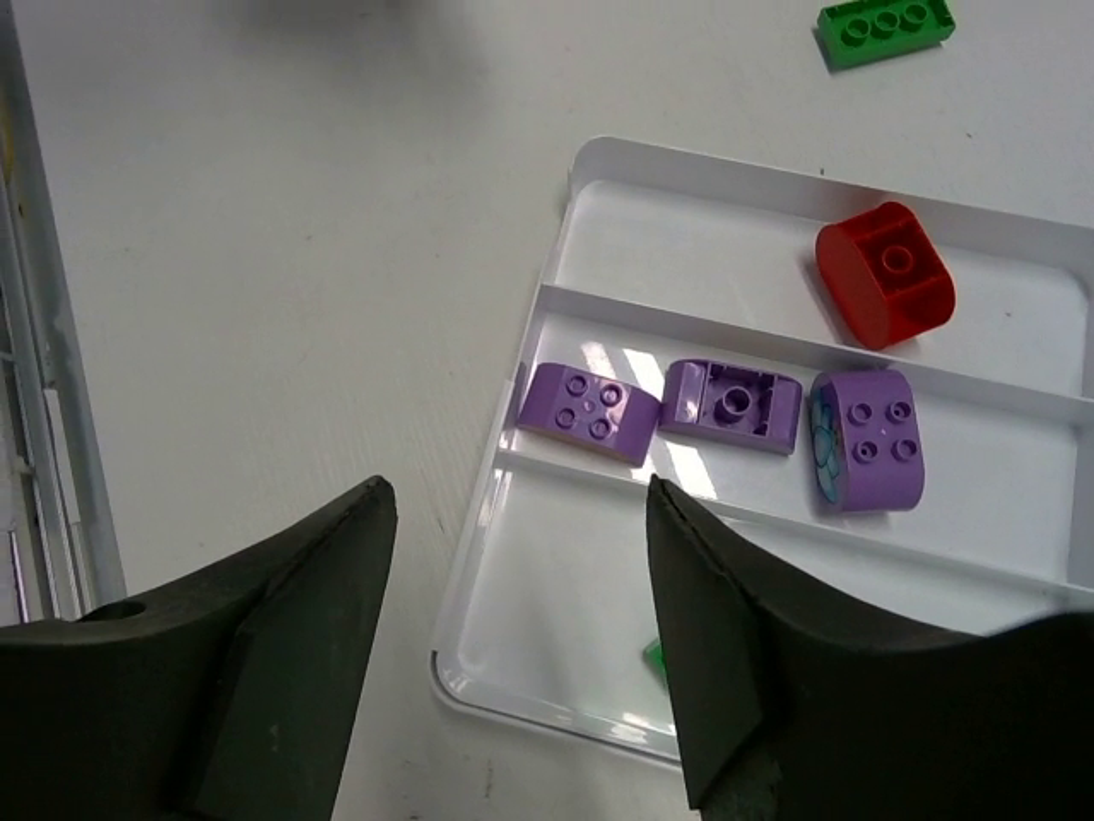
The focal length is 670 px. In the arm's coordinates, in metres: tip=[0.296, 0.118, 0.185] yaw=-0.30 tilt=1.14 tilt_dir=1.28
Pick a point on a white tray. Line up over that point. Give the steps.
White tray: pixel (681, 257)
Going straight down, the gripper lands at: (543, 546)
Error right in the picture ~ 0.069 m
Error up in the picture ~ 0.145 m
Picture right, in the arm's axes = (cos(yaw), sin(yaw)) = (cos(-0.30), sin(-0.30)) = (0.955, -0.296)
Picture up, in the arm's axes = (-sin(yaw), cos(yaw)) = (0.296, 0.955)
Move = error right * picture right + error up * picture up = 0.069 * (0.955, -0.296) + 0.145 * (0.296, 0.955) = (0.109, 0.118) m
New position = tip + move = (0.296, 0.118) + (0.109, 0.118) = (0.405, 0.236) m
Length of the move = sqrt(0.109**2 + 0.118**2) = 0.161 m
Lined up to begin with (within 0.02 m)? 0.161 >= 0.02, so no
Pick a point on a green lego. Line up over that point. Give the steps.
Green lego: pixel (864, 29)
Going straight down, the gripper lands at: (543, 546)
Error right in the picture ~ 0.172 m
Error up in the picture ~ 0.275 m
Picture right, in the arm's axes = (cos(yaw), sin(yaw)) = (cos(-0.30), sin(-0.30)) = (0.955, -0.296)
Picture up, in the arm's axes = (-sin(yaw), cos(yaw)) = (0.296, 0.955)
Move = error right * picture right + error up * picture up = 0.172 * (0.955, -0.296) + 0.275 * (0.296, 0.955) = (0.246, 0.212) m
New position = tip + move = (0.296, 0.118) + (0.246, 0.212) = (0.542, 0.330) m
Length of the move = sqrt(0.246**2 + 0.212**2) = 0.325 m
Lined up to begin with (within 0.02 m)? 0.325 >= 0.02, so no
